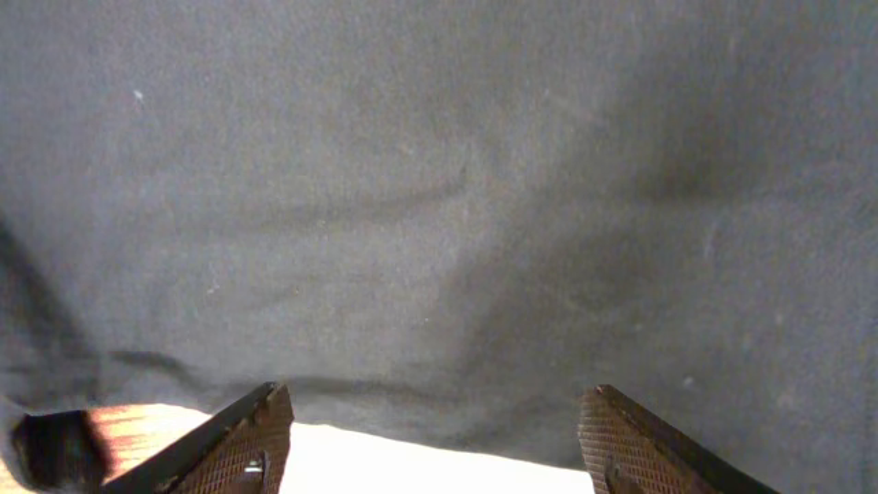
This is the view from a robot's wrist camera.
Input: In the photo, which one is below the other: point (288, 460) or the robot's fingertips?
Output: point (288, 460)
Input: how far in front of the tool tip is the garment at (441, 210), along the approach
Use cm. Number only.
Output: 9.1
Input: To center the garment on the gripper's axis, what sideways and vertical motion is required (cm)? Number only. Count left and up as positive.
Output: [-0.2, 1.1]
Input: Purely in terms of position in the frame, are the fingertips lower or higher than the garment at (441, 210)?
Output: lower
